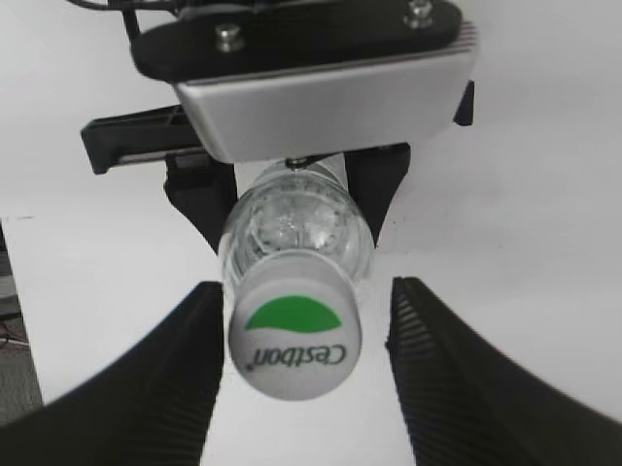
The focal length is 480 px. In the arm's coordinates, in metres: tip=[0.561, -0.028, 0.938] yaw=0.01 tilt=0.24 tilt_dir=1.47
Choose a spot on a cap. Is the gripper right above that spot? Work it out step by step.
Cap: pixel (293, 335)
Spot straight below the gripper: (308, 315)
Gap right in the image: about -0.004 m
Gap up in the image: about 0.000 m
Image right, in the arm's axes = (cos(yaw), sin(yaw)) = (cos(0.01), sin(0.01)) = (1.000, 0.010)
Image up, in the arm's axes = (-sin(yaw), cos(yaw)) = (-0.010, 1.000)
Move = gap right * image right + gap up * image up = -0.004 * (1.000, 0.010) + 0.000 * (-0.010, 1.000) = (-0.004, 0.000) m
New position = tip + move = (0.561, -0.028) + (-0.004, 0.000) = (0.557, -0.028) m
Distance to move = sqrt((-0.004)^2 + 0.000^2) = 0.004 m
Lined up (within 0.02 m)? 0.004 < 0.02, so yes
